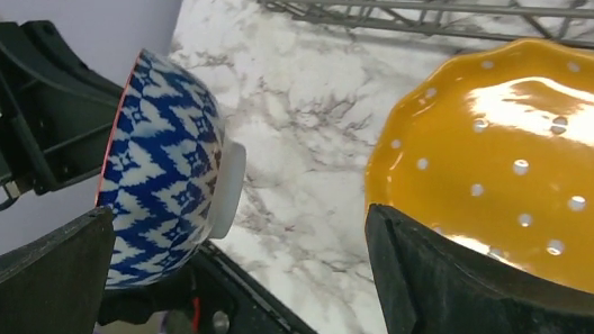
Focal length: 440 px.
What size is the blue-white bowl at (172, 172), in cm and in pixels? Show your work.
Real span ≈ 9.1 cm
Edge pixels: (145, 284), (196, 79)
Span in the image = √((196 - 145)² + (284 - 79)²) = 211 px
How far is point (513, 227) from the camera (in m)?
0.267
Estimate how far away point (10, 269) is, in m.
0.093
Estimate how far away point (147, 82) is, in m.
0.171
